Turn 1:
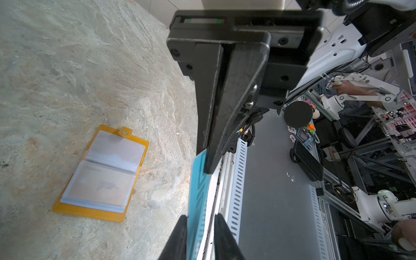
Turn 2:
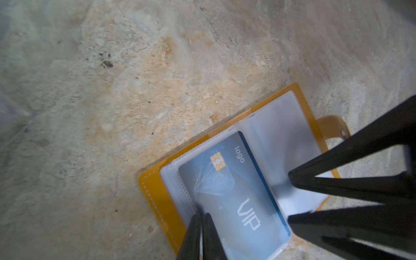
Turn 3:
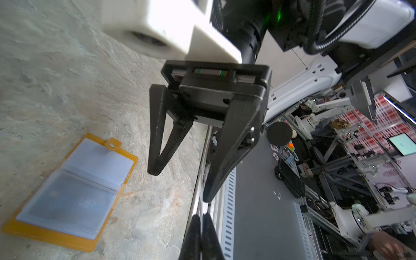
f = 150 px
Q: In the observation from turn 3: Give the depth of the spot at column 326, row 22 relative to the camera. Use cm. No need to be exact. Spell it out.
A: Fourteen centimetres.
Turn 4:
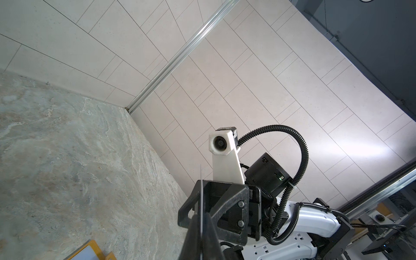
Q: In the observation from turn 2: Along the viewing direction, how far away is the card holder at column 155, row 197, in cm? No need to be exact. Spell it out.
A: Ten centimetres.
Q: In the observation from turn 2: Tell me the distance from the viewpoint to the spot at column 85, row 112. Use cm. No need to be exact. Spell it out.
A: Nine centimetres.
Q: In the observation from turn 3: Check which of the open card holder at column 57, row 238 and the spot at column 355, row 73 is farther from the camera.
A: The spot at column 355, row 73.
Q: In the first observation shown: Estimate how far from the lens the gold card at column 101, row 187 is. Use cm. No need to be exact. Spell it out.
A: Twenty-six centimetres.
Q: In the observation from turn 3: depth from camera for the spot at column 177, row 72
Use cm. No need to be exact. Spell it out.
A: Fourteen centimetres.
